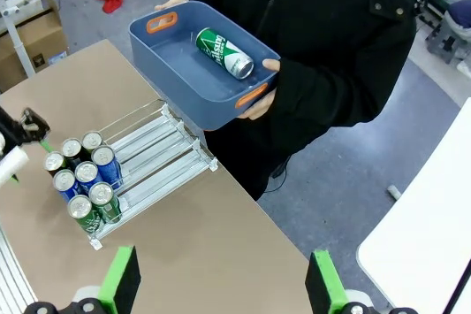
Operator: Toward the blue can seen at column 103, row 156 in the image: is the green can seen at column 213, row 44 moved up or down?
Robot: down
Operator: Does the blue can seen at column 103, row 156 have to shift right or left so it's in the horizontal middle of the photo?
Robot: right
Operator: Someone wants to drag the green can seen at column 213, row 44 to the blue can seen at column 103, row 156. Do they drag it right or left in the picture?
Robot: left
Operator: Is the green can seen at column 213, row 44 wider than a width of 30 millimeters? Return a boolean.
Robot: true
